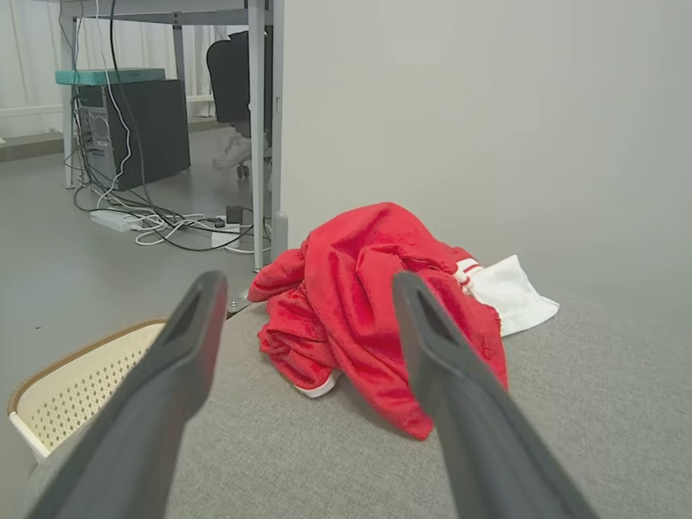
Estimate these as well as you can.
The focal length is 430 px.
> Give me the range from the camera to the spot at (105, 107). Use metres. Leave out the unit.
1.661
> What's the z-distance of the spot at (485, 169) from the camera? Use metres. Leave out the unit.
0.779
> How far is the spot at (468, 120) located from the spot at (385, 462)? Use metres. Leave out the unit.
0.649
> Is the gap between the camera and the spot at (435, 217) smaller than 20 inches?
No.
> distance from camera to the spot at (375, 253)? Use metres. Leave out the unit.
0.344
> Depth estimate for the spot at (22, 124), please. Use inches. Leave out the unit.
91.4
